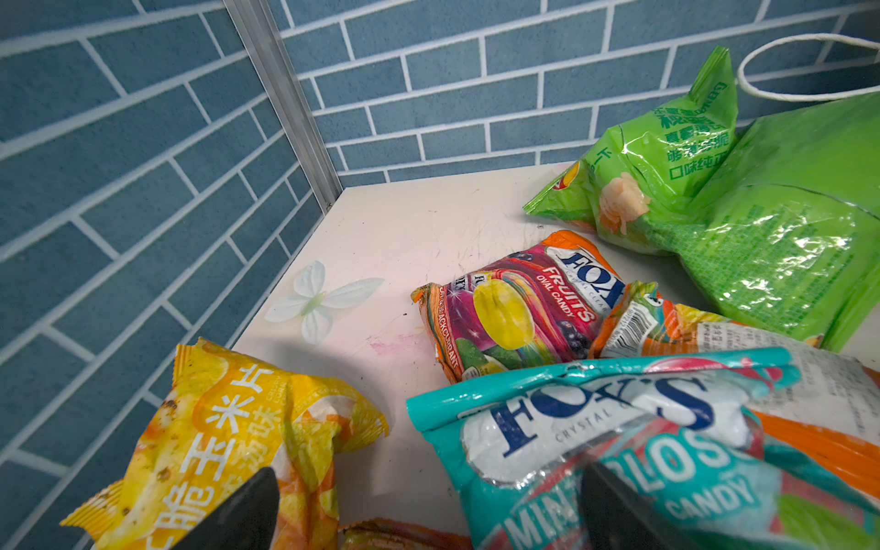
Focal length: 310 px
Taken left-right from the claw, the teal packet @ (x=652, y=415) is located 6.4 centimetres to the right.
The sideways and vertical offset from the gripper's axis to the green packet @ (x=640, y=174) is 14.5 centimetres to the right and 6.1 centimetres up.
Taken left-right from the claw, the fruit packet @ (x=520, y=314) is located 5.3 centimetres to the right.
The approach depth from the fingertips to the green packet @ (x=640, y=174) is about 16.1 centimetres.
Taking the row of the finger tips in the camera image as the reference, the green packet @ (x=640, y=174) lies above it.
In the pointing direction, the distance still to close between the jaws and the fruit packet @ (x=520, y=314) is 9.4 centimetres.
